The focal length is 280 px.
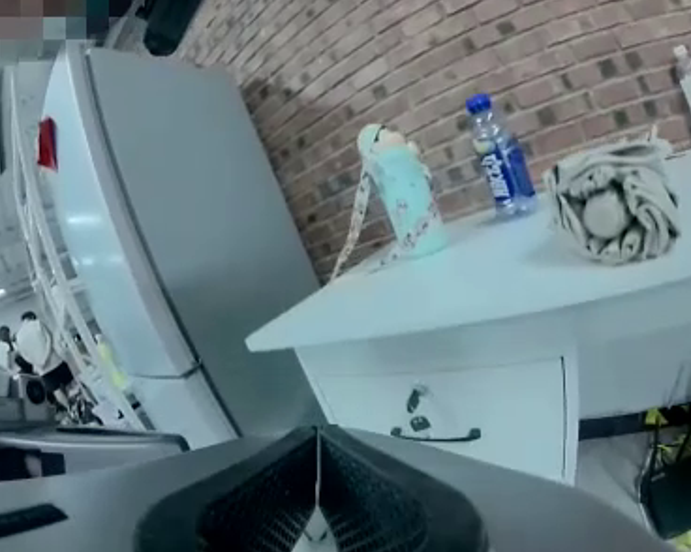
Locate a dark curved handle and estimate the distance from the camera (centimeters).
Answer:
(442,440), 30.6 centimeters

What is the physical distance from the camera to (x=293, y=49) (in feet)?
2.486

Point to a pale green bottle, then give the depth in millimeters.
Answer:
(400,194), 405 millimeters

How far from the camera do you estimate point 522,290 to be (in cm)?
18.8

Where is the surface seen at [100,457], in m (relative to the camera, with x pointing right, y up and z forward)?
(-0.110, -0.083, 0.087)

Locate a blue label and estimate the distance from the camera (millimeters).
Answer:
(498,154), 395 millimeters

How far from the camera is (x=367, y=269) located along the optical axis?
506 mm

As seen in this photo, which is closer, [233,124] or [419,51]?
[419,51]

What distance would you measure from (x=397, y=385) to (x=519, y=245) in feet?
0.689

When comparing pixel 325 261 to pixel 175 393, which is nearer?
pixel 175 393

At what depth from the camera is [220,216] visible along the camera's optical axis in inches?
25.55

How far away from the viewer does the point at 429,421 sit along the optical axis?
0.310m

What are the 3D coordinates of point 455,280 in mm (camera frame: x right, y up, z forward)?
(106, -4, 267)

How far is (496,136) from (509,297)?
33.2 centimetres

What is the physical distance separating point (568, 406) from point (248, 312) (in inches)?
24.79

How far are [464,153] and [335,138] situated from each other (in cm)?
37.4

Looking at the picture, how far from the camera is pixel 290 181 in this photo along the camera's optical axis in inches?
36.60

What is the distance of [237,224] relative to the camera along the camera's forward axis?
27.30 inches

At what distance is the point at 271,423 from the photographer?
63.6cm

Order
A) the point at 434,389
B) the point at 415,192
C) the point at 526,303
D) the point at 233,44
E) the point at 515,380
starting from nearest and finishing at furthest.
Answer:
the point at 526,303 < the point at 515,380 < the point at 434,389 < the point at 415,192 < the point at 233,44

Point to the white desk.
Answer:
(690, 250)
